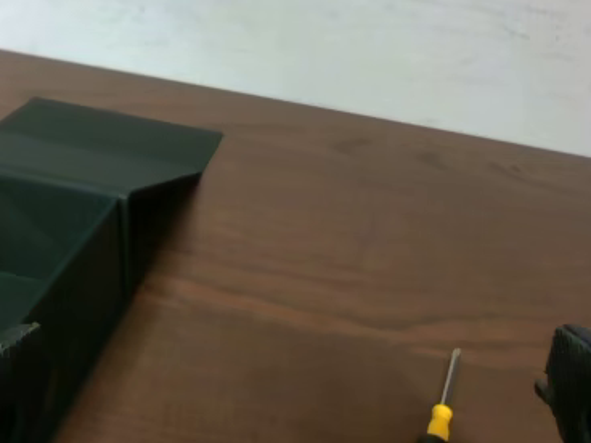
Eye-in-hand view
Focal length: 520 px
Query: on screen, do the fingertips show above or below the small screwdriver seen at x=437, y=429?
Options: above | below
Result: above
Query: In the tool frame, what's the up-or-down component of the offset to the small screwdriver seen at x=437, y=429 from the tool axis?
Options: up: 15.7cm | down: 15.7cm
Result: down: 15.7cm
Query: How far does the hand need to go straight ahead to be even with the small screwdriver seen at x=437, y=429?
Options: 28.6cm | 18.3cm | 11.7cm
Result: 11.7cm
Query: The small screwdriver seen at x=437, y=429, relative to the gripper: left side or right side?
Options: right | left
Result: right
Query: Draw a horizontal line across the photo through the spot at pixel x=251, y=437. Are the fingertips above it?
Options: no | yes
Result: yes
